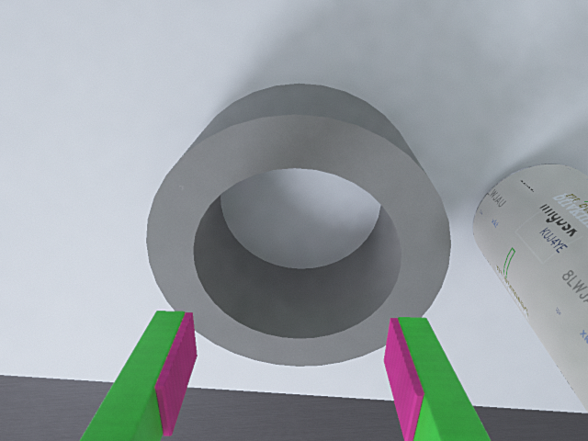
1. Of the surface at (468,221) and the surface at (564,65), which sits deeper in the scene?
the surface at (468,221)
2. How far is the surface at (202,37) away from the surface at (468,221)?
14.3 cm
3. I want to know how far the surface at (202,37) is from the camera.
15.0 cm
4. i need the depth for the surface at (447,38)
14.6 cm
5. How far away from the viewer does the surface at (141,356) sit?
9.7 cm
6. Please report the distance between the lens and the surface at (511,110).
15.8 cm
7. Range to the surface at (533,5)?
14.0 cm
